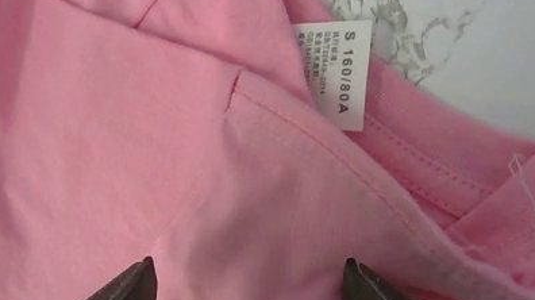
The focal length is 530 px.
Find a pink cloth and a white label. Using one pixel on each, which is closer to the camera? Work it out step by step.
Pink cloth: at (87, 104), depth ~ 18.7 cm
White label: at (335, 47), depth ~ 15.6 cm
Compare the depths: 15.6 < 18.7
Answer: white label
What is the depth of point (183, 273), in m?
0.162
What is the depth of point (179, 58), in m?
0.169
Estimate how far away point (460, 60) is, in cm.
14.4
